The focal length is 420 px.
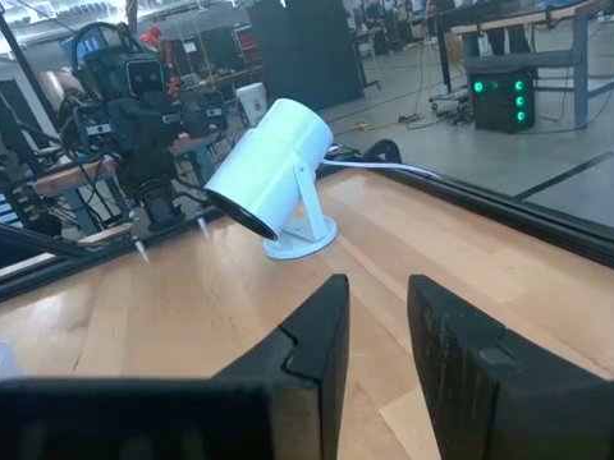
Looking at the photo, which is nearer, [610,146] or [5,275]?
[5,275]

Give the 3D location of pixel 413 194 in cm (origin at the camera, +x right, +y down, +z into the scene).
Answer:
(16.1, -5.3, 61.4)

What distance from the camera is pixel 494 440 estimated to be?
0.062m

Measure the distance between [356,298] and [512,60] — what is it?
3.648m

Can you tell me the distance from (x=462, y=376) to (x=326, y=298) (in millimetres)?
32

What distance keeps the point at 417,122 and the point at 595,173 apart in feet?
7.147

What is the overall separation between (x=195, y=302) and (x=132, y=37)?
37.7 cm

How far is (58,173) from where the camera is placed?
1.919 meters

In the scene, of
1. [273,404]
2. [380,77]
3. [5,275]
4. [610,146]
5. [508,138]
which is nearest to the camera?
[273,404]

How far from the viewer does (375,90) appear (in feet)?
15.738

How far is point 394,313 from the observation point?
37.9 centimetres

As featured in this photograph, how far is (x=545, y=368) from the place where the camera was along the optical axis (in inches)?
2.31

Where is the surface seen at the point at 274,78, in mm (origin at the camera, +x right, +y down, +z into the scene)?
(-349, -1670, 4628)

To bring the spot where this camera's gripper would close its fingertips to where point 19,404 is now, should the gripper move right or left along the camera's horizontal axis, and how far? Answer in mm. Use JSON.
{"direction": "left", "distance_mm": 45}

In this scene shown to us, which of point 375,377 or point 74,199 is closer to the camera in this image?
point 375,377

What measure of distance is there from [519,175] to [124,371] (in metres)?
2.707

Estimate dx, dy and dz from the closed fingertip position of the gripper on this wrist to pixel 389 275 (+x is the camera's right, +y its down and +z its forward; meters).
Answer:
(0.068, 0.030, 0.331)

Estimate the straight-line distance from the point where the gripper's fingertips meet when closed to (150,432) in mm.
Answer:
78

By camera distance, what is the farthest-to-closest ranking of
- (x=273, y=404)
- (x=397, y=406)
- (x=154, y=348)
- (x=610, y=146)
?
(x=610, y=146) → (x=154, y=348) → (x=397, y=406) → (x=273, y=404)

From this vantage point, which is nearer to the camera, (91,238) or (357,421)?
(357,421)

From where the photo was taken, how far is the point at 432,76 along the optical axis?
15.171ft

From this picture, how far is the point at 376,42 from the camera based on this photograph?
462.4cm

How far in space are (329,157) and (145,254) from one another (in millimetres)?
386

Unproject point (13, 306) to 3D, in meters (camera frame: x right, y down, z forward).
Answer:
(-0.440, 0.115, 0.662)

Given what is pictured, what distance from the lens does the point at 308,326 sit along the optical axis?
0.253ft

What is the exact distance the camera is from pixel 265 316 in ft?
1.437

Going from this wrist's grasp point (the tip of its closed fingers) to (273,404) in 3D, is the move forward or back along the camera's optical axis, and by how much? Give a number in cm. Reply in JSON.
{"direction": "back", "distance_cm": 6.8}
